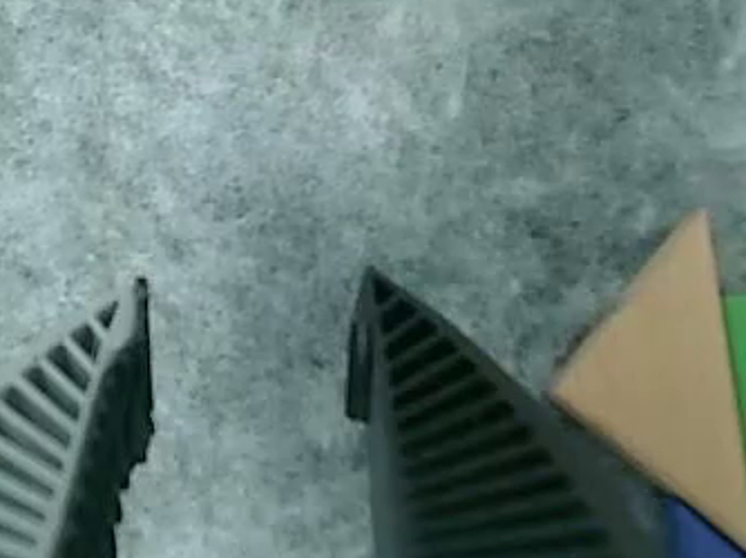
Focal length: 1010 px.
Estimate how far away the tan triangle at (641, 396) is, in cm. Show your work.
Actual size ~ 2.3 cm
Edge pixels: (566, 409), (734, 382)
Size in pixels = sqrt((734 - 566)**2 + (409 - 382)**2) = 170 px
Depth = focal length * actual size / size in pixels = 1010 * 2.3 / 170 = 13.7 cm
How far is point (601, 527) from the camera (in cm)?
8.7
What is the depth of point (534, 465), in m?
0.10
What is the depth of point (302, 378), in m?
0.16
